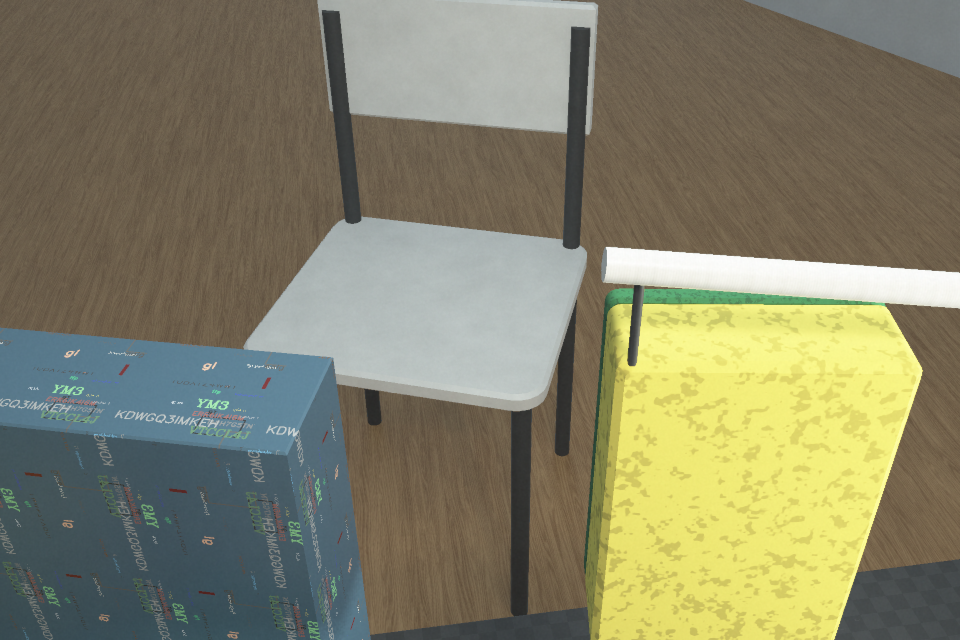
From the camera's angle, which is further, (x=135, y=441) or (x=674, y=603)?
(x=135, y=441)

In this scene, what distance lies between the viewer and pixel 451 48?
1419 millimetres

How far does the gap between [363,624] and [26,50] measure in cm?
390.9

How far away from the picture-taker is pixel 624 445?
0.765 ft

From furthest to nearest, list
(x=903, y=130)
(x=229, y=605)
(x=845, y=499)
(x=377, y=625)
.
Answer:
(x=903, y=130)
(x=377, y=625)
(x=229, y=605)
(x=845, y=499)

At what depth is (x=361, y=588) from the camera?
16.44 inches

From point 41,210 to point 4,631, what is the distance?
251.9 cm

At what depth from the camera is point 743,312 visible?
9.28 inches

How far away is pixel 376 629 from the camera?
1503 millimetres

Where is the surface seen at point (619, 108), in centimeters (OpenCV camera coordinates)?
(46.4, -70.4, 316.8)

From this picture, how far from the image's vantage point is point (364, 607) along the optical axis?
426mm

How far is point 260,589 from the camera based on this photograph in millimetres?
349

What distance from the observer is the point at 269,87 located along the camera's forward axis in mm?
3370

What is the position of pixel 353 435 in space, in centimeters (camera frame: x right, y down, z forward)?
(-24.9, 22.7, 187.4)

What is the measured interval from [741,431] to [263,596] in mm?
202

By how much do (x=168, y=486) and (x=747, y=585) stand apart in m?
0.191

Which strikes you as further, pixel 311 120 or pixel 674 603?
pixel 311 120
